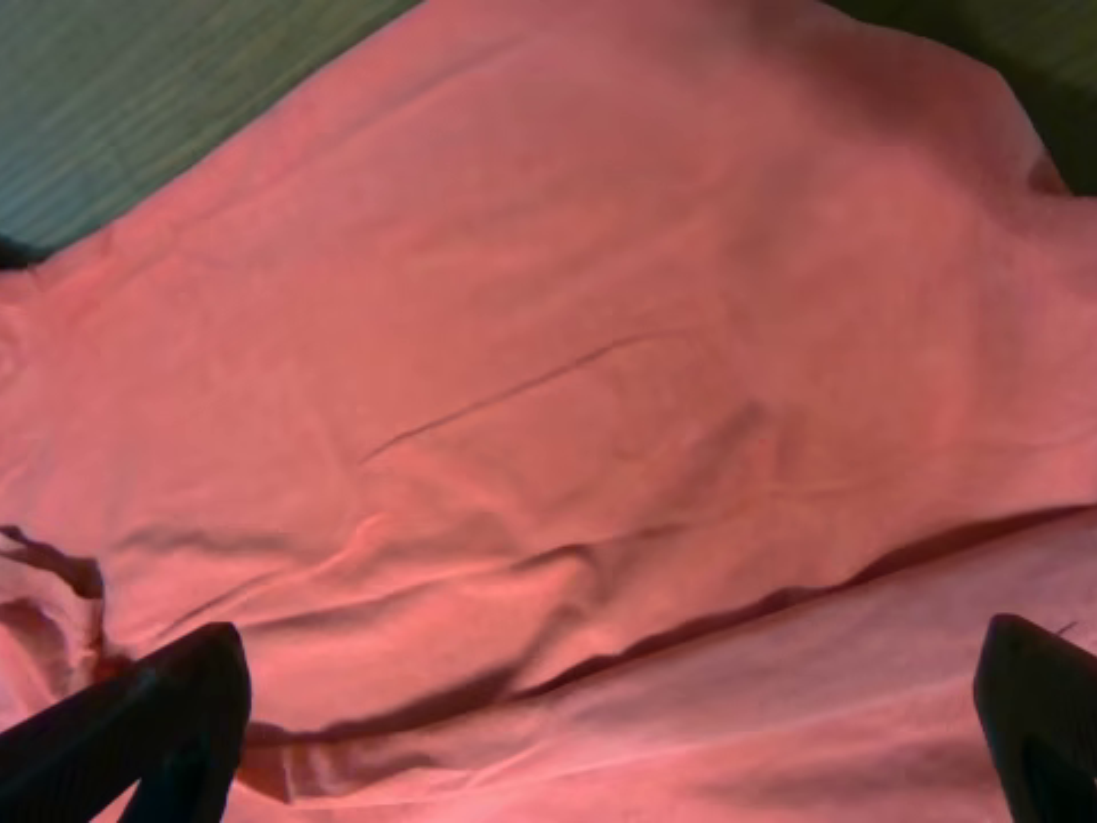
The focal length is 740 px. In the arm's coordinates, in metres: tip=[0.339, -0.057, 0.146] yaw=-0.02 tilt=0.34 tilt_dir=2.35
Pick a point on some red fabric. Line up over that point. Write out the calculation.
Red fabric: at (620, 344)
Spot straight below the gripper: (727, 427)
Error right in the picture ≈ -0.037 m
Error up in the picture ≈ 0.026 m
Picture right, in the arm's axes = (cos(yaw), sin(yaw)) = (cos(-0.02), sin(-0.02)) = (1.000, -0.020)
Picture up, in the arm's axes = (-sin(yaw), cos(yaw)) = (0.020, 1.000)
Move = error right × picture right + error up × picture up = -0.037 × (1.000, -0.020) + 0.026 × (0.020, 1.000) = (-0.036, 0.027) m
New position = tip + move = (0.339, -0.057) + (-0.036, 0.027) = (0.303, -0.030) m
Distance to move = √((-0.036)² + 0.027²) = 0.045 m
Already lined up (within 0.02 m)? 0.045 ≥ 0.02, so no
